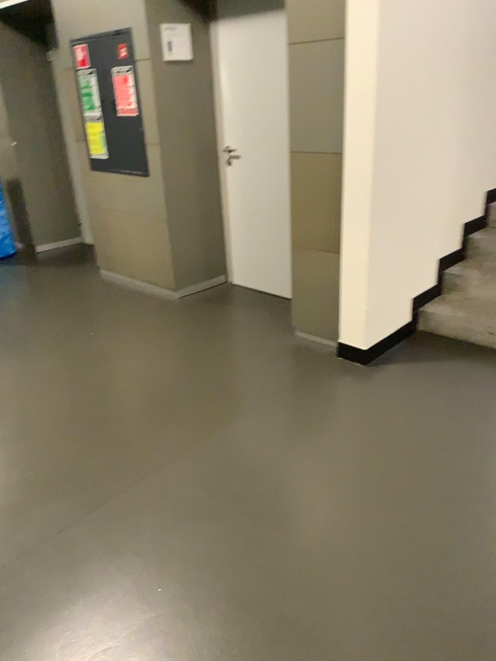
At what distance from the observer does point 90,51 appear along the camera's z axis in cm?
390

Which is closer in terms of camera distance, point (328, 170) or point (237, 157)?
point (328, 170)

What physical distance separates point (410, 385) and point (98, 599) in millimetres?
1725

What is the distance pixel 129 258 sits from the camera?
14.4 feet

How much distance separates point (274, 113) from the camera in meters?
3.57

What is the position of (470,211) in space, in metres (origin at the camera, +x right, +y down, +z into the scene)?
(1.39, -0.69, 3.40)

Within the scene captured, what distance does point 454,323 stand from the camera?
311cm

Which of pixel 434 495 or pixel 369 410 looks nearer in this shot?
pixel 434 495

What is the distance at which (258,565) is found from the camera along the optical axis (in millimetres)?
1754

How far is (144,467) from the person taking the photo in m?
2.22

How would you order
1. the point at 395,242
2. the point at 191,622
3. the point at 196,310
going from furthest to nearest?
1. the point at 196,310
2. the point at 395,242
3. the point at 191,622

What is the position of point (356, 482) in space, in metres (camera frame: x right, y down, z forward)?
(0.42, 0.61, 2.08)

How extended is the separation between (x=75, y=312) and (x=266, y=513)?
2.40 m

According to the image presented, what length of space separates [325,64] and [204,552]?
7.25 feet

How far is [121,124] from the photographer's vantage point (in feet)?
13.0

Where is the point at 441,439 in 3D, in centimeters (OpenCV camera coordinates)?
(82, 49, 230)

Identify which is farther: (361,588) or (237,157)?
(237,157)

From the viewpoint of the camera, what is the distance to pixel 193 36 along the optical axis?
11.5 ft

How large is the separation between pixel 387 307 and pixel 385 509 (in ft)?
4.05

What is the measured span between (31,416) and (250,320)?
151cm

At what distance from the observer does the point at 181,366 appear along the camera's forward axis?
3018 mm

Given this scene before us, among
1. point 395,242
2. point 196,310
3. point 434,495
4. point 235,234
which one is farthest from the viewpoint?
point 235,234

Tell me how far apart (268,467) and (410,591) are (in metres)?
0.72
